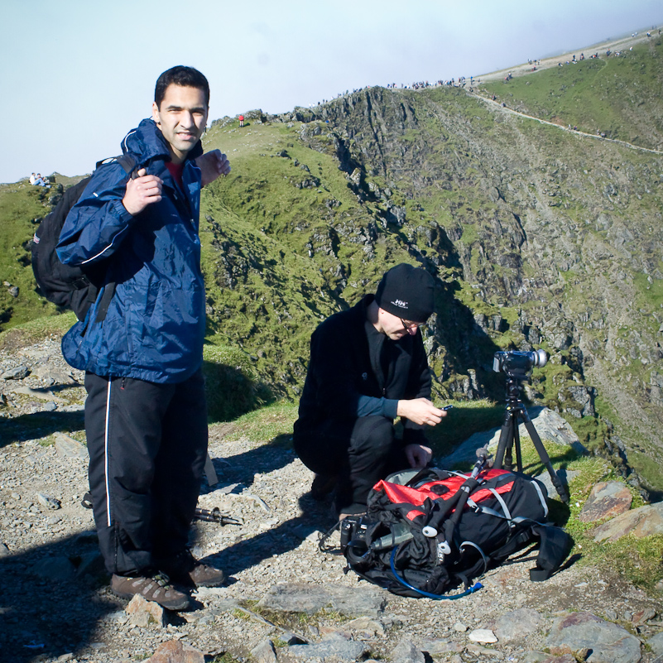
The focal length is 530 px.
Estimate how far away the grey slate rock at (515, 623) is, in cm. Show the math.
Edges: (494, 631), (541, 617)
Actual size ≈ 30.0 cm
Size in the image = √((541 - 494)² + (631 - 617)²) = 49 px
Distance = focal length · actual size / size in the image = 530 · 30.0 / 49 = 324.5 cm
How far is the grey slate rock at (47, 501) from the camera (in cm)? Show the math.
Edges: (36, 496), (60, 507)
Actual size ≈ 27.0 cm
Size in the image = √((60 - 36)² + (507 - 496)²) = 26 px
Distance = focal length · actual size / size in the image = 530 · 27.0 / 26 = 550.4 cm
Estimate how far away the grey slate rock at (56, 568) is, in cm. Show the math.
Edges: (31, 568), (75, 568)
Actual size ≈ 33.3 cm
Size in the image = 75 - 31 = 44 px
Distance = focal length · actual size / size in the image = 530 · 33.3 / 44 = 401.1 cm
